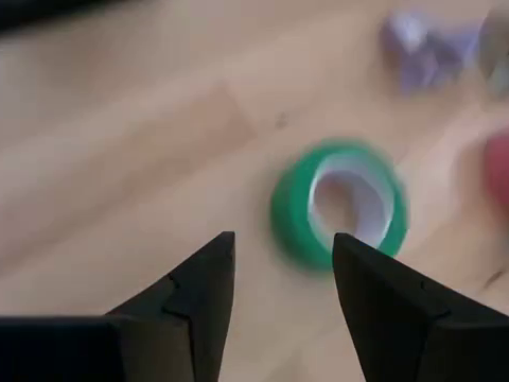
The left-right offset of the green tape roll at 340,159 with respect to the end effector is 2.9 cm right.
